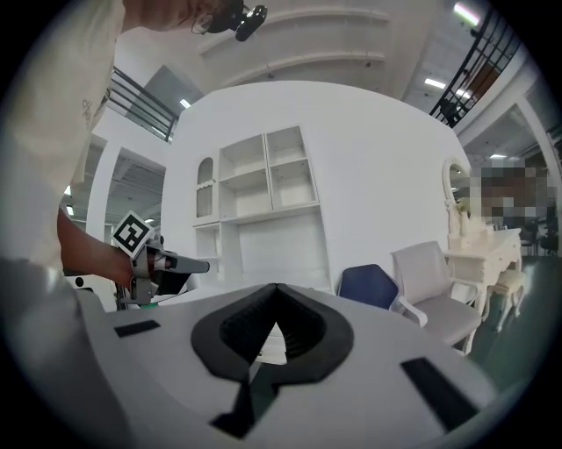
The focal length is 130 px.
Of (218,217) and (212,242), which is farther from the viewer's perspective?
(212,242)

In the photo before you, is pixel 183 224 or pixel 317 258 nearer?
pixel 317 258

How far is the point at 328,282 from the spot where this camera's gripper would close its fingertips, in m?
0.823

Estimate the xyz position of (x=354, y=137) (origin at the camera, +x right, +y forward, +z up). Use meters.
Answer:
(0.669, 0.971, 0.748)

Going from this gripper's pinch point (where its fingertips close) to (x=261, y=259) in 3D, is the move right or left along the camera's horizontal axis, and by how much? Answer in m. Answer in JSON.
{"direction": "left", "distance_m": 0.138}

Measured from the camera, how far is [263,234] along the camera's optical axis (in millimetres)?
1085

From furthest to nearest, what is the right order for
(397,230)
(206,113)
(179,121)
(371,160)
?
(179,121) > (206,113) > (371,160) > (397,230)

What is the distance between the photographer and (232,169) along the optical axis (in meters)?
1.179

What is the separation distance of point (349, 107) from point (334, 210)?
1.124 meters

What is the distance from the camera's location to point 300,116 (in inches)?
44.10

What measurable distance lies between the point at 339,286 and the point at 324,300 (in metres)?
0.940

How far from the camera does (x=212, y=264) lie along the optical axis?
1062 mm

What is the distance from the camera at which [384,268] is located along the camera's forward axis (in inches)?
31.93

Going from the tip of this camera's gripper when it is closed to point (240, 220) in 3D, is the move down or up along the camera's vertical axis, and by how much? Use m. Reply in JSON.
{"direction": "up", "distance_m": 0.058}

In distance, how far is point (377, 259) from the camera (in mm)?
835

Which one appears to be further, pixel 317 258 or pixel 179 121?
pixel 179 121

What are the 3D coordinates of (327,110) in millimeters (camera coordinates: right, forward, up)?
(484, 1062, 1109)

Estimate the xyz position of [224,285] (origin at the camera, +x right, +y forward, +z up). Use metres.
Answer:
(-0.389, 0.856, -0.459)

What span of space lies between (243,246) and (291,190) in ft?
2.060

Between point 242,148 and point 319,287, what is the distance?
1.228m

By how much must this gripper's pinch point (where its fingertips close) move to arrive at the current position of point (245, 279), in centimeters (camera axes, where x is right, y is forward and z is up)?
(-28.1, 96.5, -44.8)

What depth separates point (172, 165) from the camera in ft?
5.137

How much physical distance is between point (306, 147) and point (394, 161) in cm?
80.2

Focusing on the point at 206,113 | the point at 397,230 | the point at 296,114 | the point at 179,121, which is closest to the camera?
the point at 397,230

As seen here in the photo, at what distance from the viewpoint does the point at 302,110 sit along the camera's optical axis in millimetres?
1125

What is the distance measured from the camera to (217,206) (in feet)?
3.052

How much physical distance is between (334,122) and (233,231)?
4.458 feet
